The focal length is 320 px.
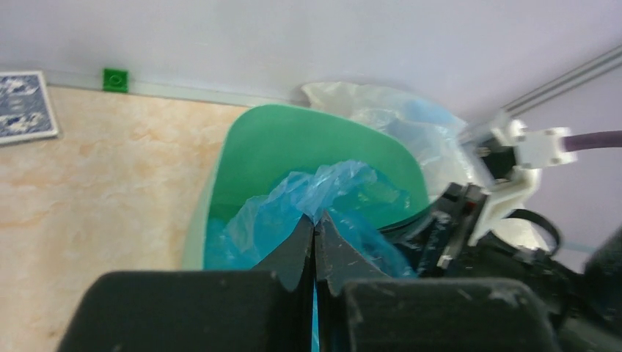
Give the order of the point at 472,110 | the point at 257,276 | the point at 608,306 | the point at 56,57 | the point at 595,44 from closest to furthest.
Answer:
the point at 257,276
the point at 608,306
the point at 56,57
the point at 595,44
the point at 472,110

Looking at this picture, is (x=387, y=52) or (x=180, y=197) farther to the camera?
(x=387, y=52)

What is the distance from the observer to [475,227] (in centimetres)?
19.8

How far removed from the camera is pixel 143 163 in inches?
17.46

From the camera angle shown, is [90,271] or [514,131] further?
[90,271]

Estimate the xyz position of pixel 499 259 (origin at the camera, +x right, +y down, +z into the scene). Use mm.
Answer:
(119, 54, 203)

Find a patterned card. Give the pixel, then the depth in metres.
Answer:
[22,104], 0.384 metres

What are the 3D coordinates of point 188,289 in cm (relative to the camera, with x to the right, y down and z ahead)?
(-1.3, 1.2, 3.3)

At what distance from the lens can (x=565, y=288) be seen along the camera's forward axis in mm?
186

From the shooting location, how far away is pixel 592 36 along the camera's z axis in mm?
580

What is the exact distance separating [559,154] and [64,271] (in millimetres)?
482

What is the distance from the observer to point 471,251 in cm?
19.4

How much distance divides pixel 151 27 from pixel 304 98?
0.926ft

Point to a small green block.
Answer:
(114, 79)

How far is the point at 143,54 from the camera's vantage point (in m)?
0.443

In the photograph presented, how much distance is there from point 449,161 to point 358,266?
17.36 inches

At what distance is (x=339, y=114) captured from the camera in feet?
1.812

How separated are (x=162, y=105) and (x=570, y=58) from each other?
783 mm

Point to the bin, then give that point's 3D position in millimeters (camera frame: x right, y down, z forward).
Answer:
(253,142), at (-59, -31, 299)

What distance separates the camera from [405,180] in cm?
32.9
